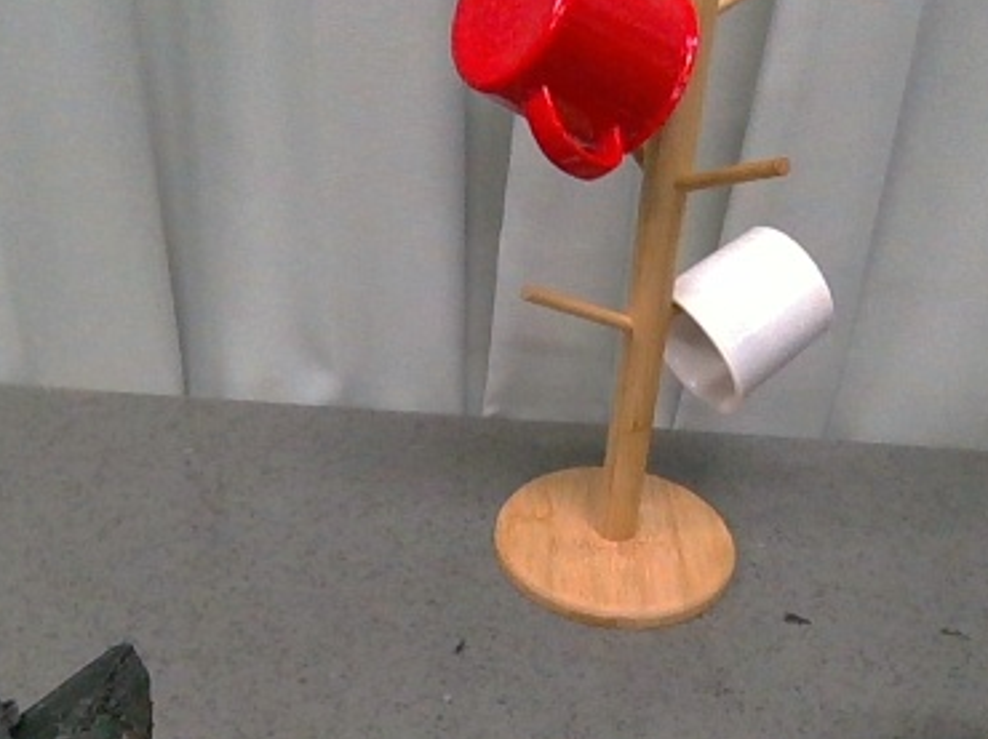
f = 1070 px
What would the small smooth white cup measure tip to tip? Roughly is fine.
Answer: 9 centimeters
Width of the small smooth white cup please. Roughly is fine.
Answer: 6 centimeters
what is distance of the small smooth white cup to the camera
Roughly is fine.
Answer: 50 centimeters
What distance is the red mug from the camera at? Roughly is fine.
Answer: 37 centimeters
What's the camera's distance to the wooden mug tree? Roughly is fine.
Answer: 57 centimeters
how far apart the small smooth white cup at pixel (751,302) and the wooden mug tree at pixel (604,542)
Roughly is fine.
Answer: 15 centimeters
